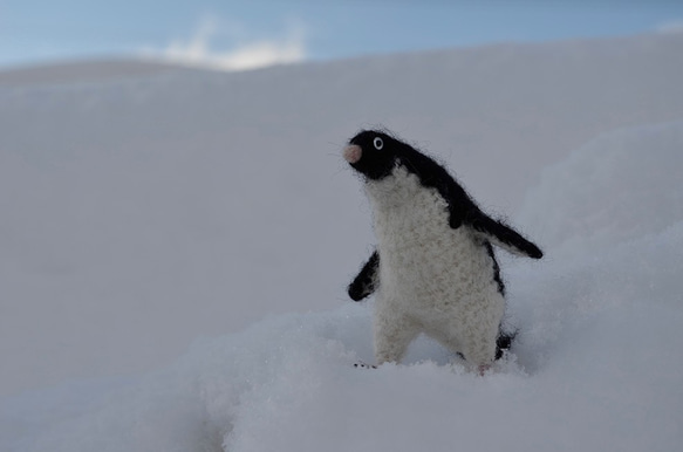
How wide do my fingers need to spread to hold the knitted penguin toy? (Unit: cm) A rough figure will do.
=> 8
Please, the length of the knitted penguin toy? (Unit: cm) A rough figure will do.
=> 12
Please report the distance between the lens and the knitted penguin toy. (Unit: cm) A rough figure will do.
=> 46
